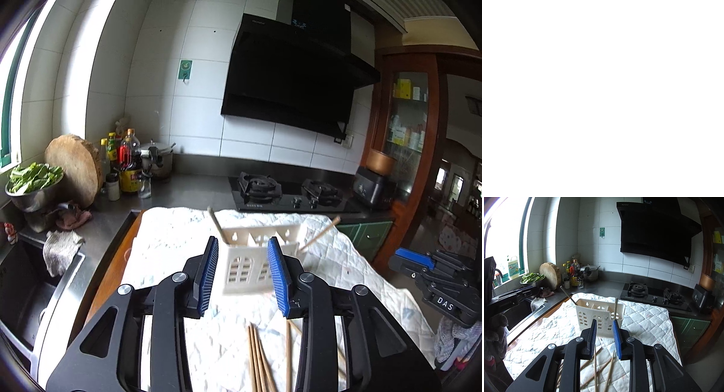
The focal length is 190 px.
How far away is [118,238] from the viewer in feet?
1.643

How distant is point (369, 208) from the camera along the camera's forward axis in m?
1.049

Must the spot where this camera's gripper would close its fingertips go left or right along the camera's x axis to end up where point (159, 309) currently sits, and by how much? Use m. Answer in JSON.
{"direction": "left", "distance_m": 0.033}

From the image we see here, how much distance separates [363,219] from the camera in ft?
3.021

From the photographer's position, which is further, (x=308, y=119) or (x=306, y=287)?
(x=308, y=119)

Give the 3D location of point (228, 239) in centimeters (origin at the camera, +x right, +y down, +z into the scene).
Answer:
(-3.0, 8.9, 36.5)

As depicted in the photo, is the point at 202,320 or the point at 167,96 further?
the point at 167,96

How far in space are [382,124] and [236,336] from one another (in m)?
1.682

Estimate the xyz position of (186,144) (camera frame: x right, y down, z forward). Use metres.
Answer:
(-0.358, -0.317, 1.114)

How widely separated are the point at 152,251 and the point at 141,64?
112.3 cm

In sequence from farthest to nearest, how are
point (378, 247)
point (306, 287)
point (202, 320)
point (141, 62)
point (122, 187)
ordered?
1. point (378, 247)
2. point (141, 62)
3. point (122, 187)
4. point (202, 320)
5. point (306, 287)

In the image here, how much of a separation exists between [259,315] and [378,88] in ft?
5.853

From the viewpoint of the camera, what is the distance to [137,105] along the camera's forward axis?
93.8 centimetres

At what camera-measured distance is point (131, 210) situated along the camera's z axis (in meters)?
0.643

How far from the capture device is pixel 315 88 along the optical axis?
1.004 meters

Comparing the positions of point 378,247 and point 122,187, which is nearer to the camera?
point 122,187

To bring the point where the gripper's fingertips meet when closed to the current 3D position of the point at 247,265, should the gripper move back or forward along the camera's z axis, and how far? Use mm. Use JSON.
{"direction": "forward", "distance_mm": 203}

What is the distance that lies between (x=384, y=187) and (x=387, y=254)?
0.540m

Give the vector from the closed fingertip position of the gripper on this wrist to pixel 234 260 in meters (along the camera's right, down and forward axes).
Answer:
(-0.016, 0.083, 0.190)

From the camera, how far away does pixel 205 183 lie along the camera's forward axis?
1032 mm

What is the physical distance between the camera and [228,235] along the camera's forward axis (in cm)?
36.4

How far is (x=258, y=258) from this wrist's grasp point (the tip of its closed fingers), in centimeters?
21.7

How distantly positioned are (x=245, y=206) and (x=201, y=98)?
28.12 inches

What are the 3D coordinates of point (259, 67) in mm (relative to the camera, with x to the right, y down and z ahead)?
(98, -743, 906)

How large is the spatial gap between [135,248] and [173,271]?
0.458 feet

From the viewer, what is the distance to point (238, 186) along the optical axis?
1066 mm

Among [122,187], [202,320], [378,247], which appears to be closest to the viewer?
[202,320]
